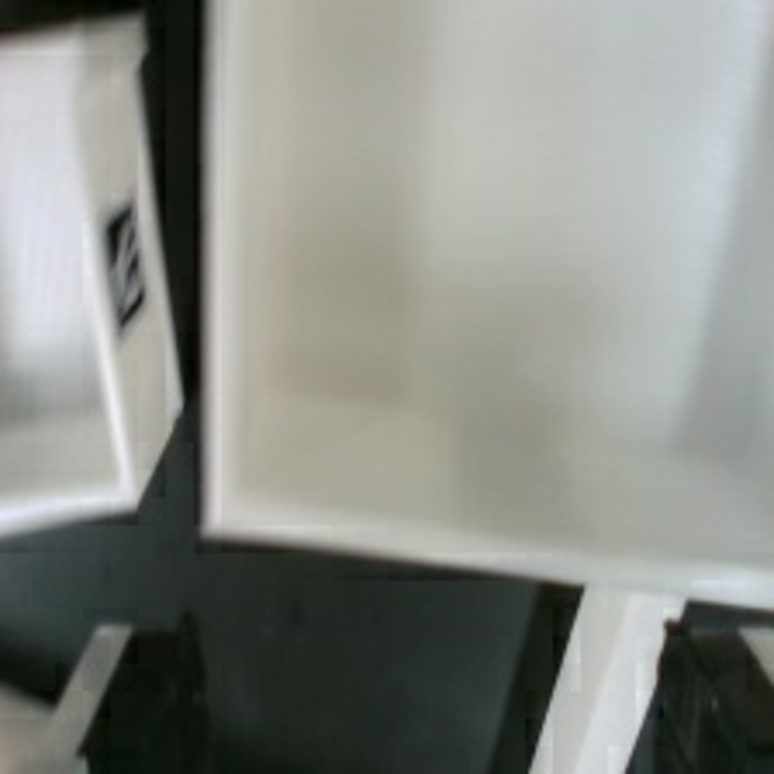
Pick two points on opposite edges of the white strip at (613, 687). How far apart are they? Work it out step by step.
True size ≈ 3.8 cm
Edge pixels: (562, 671), (647, 699)
Size in the image = √((647 - 562)² + (699 - 671)²) = 89 px
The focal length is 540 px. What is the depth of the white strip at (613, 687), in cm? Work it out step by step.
Depth = focal length × true size / size in the image = 540 × 3.8 / 89 = 23.1 cm
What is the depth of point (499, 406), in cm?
22.4
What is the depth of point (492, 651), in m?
0.254
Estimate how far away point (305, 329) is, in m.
0.218
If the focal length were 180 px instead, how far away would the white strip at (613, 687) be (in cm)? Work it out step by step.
Depth = focal length × true size / size in the image = 180 × 3.8 / 89 = 7.7 cm
